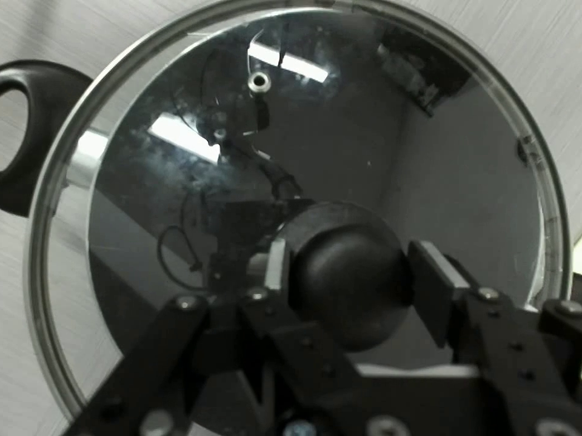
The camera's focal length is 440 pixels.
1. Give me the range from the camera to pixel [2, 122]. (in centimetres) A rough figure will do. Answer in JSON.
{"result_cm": 31}
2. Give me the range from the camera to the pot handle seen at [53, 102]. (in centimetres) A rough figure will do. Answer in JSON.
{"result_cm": 22}
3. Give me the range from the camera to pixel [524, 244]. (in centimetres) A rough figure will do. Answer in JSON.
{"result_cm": 23}
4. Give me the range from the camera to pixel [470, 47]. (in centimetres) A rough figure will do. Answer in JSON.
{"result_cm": 22}
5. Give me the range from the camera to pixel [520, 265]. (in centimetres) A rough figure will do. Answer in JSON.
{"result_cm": 23}
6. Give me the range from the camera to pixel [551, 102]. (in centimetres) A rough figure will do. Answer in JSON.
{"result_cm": 35}
